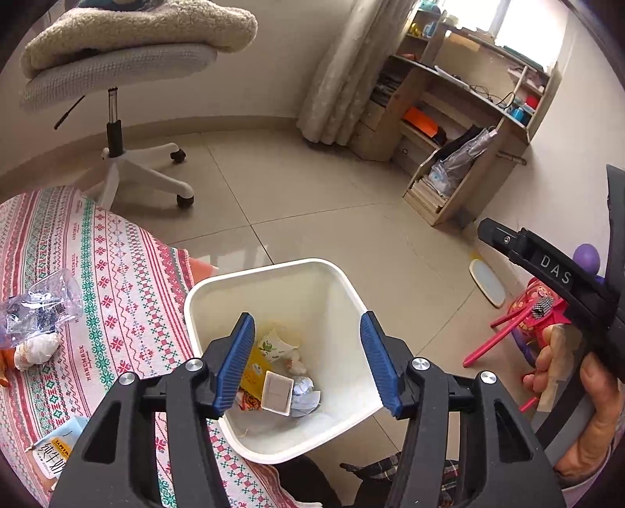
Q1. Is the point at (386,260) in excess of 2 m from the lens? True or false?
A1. False

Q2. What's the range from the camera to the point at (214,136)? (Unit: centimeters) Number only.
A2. 106.4

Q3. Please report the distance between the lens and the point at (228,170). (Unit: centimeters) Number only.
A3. 89.9

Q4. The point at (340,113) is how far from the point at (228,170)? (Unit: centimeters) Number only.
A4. 68.8

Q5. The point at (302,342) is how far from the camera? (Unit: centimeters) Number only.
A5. 46.5

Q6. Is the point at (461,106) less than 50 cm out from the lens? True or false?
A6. False

